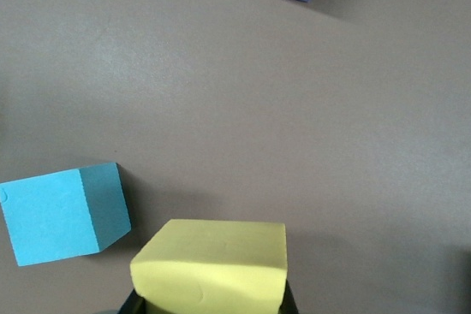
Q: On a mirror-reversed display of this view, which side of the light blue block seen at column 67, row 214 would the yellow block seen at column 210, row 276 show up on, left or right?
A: Left.
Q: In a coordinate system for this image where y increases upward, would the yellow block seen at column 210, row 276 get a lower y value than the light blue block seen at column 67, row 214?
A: Yes.
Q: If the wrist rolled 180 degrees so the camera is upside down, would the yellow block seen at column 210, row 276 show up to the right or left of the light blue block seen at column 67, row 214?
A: Left.
